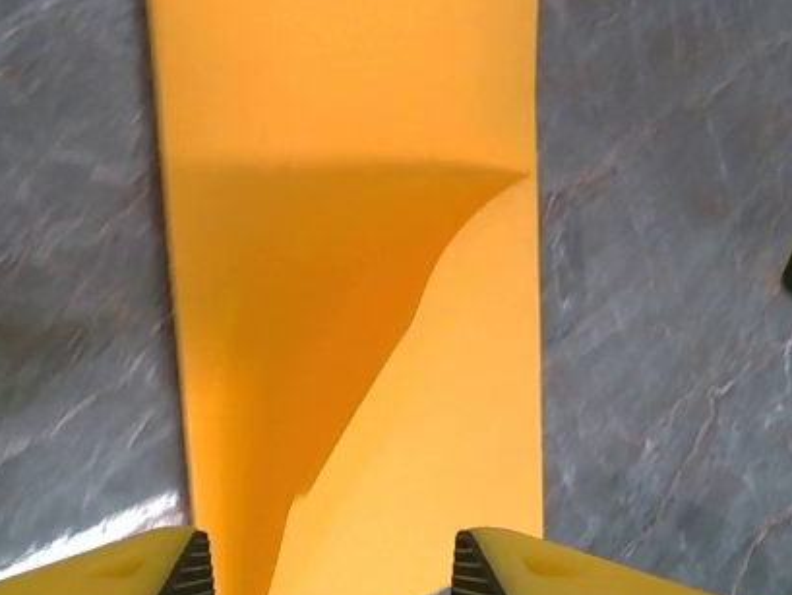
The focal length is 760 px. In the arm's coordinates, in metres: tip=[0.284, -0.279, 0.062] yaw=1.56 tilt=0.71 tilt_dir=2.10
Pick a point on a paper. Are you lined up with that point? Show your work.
Paper: pixel (341, 103)
Going straight down, the gripper lands at: (164, 453)
Offset right in the picture ≈ 0.038 m
Offset up in the picture ≈ 0.061 m
Picture right, in the arm's axes = (cos(yaw), sin(yaw)) = (cos(1.56), sin(1.56)) = (0.011, 1.000)
Picture up, in the arm's axes = (-sin(yaw), cos(yaw)) = (-1.000, 0.011)
Move = offset right × picture right + offset up × picture up = 0.038 × (0.011, 1.000) + 0.061 × (-1.000, 0.011) = (-0.061, 0.039) m
Goal = tip + move = (0.284, -0.279) + (-0.061, 0.039) = (0.223, -0.240) m
Distance to move = √((-0.061)² + 0.039²) = 0.072 m
Lined up (within 0.02 m)? 0.072 ≥ 0.02, so no
